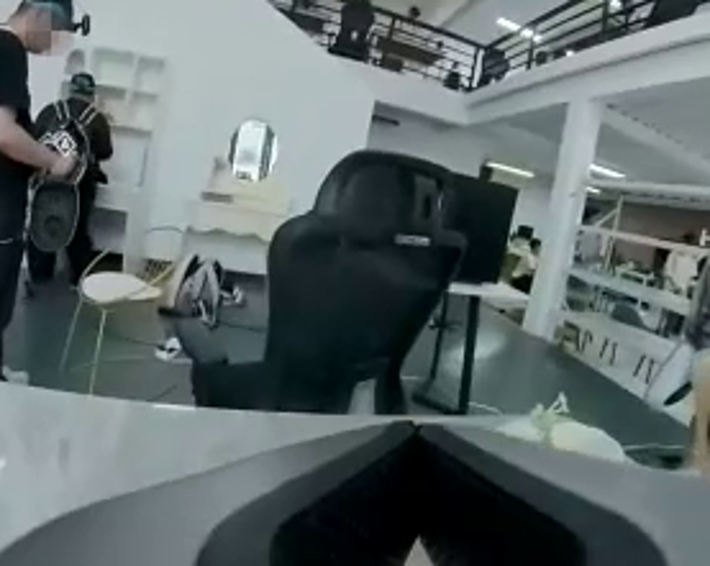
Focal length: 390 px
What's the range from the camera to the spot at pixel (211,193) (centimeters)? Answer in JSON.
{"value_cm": 320.1}
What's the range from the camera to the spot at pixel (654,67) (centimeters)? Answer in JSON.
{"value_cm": 223.3}
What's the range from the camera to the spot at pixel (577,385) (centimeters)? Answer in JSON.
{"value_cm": 257.1}
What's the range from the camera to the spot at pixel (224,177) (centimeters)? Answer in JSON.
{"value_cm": 323.1}
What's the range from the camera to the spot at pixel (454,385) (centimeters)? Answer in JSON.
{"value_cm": 226.7}
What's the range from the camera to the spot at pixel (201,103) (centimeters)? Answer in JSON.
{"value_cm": 306.5}
